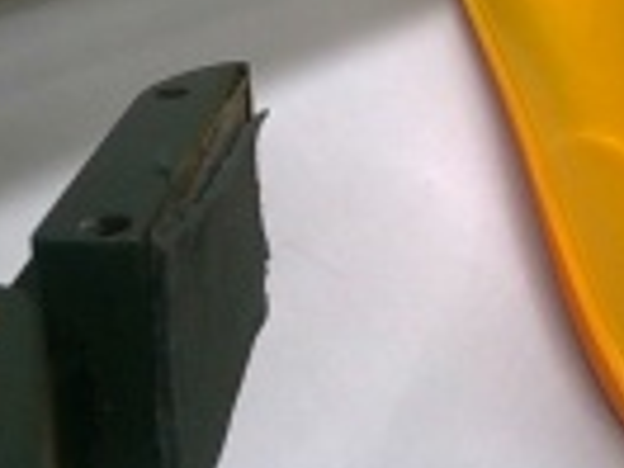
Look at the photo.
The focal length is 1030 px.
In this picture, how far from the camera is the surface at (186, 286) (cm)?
9 cm.
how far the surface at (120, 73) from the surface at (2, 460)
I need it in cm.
17 cm.
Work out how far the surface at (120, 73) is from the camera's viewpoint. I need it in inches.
9 in.
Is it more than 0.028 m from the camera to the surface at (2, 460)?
Yes.
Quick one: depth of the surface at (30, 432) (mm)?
68 mm.
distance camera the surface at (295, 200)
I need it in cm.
22 cm.
